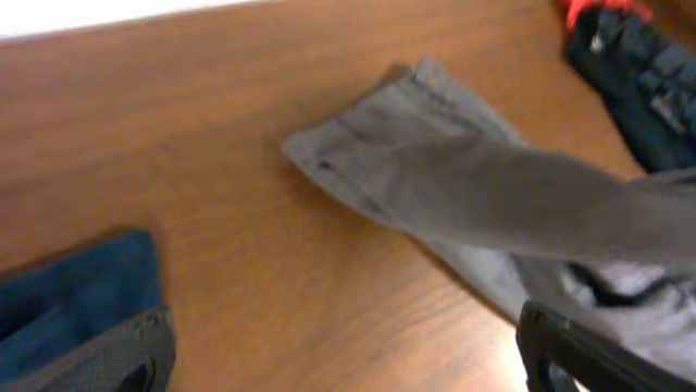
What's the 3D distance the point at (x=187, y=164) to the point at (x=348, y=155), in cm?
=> 15.4 centimeters
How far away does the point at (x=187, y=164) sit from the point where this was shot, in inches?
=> 13.0 inches
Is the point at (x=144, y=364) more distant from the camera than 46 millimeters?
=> yes
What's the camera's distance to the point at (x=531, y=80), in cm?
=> 50.5 centimeters
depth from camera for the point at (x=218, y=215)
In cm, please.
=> 32.2 centimeters
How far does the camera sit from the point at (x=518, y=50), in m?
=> 0.520 meters
